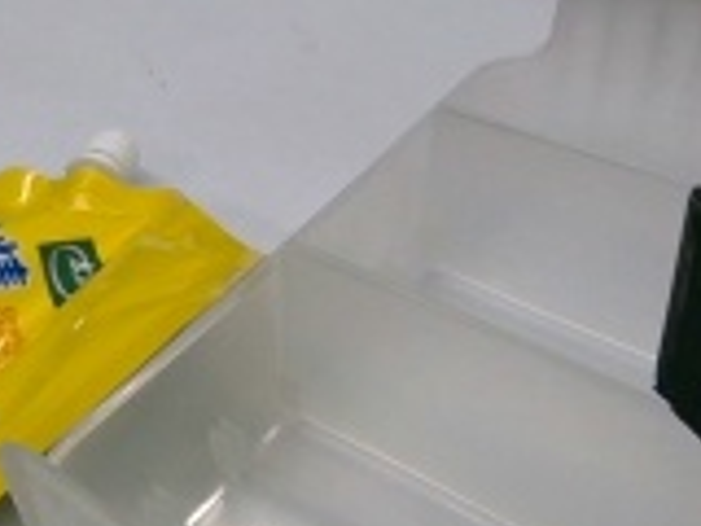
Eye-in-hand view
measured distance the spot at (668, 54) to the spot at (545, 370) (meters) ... 0.134
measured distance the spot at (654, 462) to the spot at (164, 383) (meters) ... 0.104
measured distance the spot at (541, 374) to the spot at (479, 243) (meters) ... 0.095
